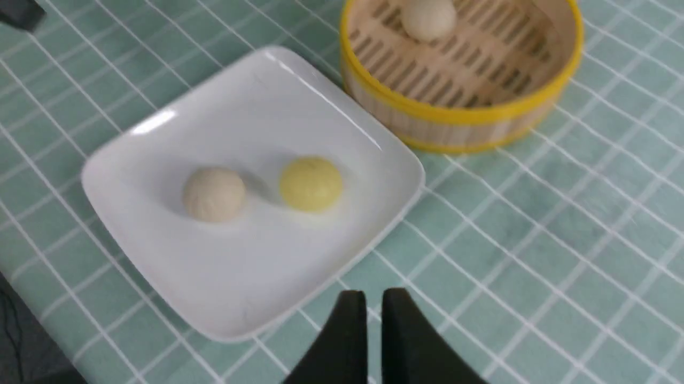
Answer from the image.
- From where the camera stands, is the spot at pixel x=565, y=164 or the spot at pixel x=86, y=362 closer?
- the spot at pixel x=86, y=362
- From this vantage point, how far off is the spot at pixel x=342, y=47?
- 44.6 cm
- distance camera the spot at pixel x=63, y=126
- 49.5 cm
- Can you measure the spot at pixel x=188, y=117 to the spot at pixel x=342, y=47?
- 16.4 cm
